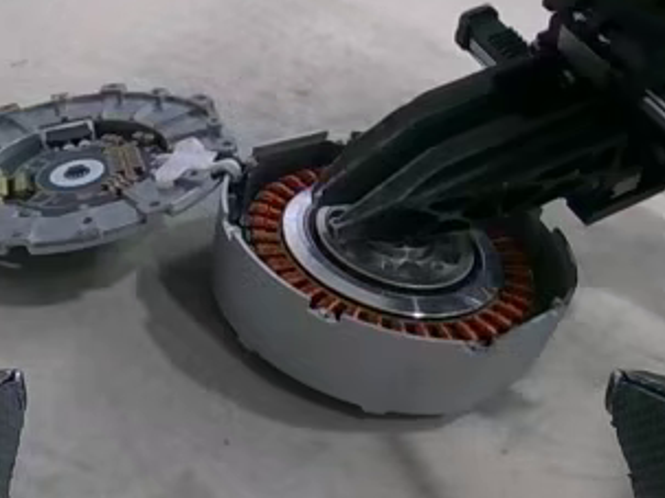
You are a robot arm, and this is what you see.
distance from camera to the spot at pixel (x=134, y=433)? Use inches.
7.3 inches
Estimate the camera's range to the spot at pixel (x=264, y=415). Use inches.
7.8 inches
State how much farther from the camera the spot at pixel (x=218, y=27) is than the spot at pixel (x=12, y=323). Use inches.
6.6 inches
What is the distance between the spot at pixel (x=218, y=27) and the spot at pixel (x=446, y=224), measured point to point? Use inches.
7.4 inches
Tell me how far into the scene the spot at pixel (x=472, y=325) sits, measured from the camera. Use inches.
8.1 inches
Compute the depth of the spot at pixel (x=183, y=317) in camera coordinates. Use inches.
8.7 inches
